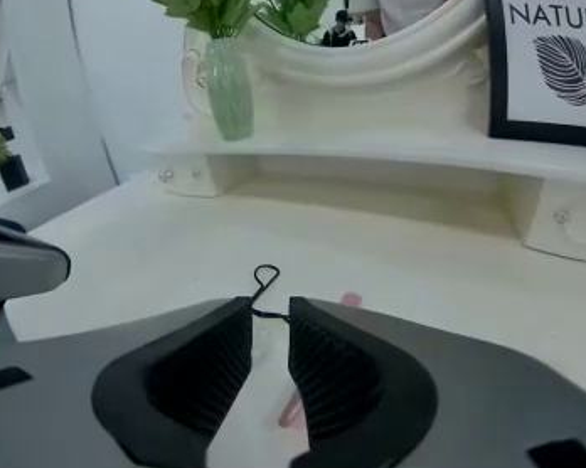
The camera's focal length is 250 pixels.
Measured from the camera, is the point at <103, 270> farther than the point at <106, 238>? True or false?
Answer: False
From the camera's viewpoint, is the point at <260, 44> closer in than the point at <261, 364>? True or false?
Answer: False
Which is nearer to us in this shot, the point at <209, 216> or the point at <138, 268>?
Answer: The point at <138, 268>
